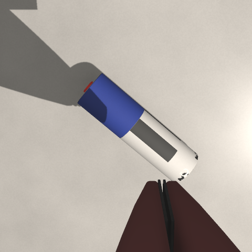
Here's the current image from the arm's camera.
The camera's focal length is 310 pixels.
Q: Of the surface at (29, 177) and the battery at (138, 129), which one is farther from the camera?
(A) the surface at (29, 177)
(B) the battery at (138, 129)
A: (A) the surface at (29, 177)
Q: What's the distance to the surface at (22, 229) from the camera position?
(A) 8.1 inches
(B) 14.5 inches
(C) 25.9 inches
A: (A) 8.1 inches
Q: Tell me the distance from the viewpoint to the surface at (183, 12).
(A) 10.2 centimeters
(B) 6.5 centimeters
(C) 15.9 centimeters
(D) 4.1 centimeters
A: (C) 15.9 centimeters
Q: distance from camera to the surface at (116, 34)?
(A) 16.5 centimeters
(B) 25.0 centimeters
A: (A) 16.5 centimeters
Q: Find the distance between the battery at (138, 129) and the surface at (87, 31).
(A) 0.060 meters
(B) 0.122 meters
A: (A) 0.060 meters
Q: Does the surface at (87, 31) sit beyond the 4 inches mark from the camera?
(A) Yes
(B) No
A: (A) Yes
